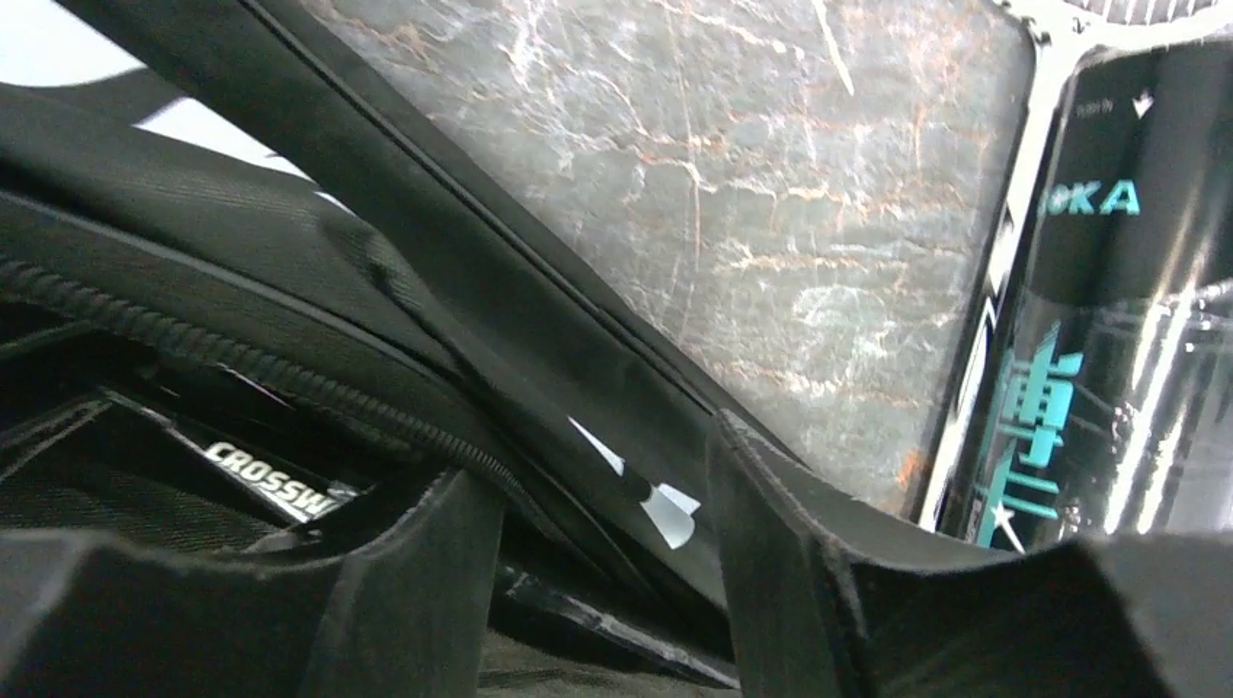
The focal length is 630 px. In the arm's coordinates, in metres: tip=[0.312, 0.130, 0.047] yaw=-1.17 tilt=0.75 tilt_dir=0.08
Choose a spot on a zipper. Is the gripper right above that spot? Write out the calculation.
Zipper: pixel (182, 341)
Spot straight below the gripper: (582, 396)
Offset right in the image ≈ -0.081 m
Offset up in the image ≈ 0.027 m
Image right, in the arm's axes = (cos(yaw), sin(yaw)) = (cos(-1.17), sin(-1.17)) = (0.390, -0.921)
Image up, in the arm's axes = (-sin(yaw), cos(yaw)) = (0.921, 0.390)
Move = offset right · image right + offset up · image up = -0.081 · (0.390, -0.921) + 0.027 · (0.921, 0.390) = (-0.007, 0.085) m
Target = tip + move = (0.312, 0.130) + (-0.007, 0.085) = (0.305, 0.215) m
Distance to move = √((-0.007)² + 0.085²) = 0.085 m
Lined up (within 0.02 m)? 0.085 ≥ 0.02, so no
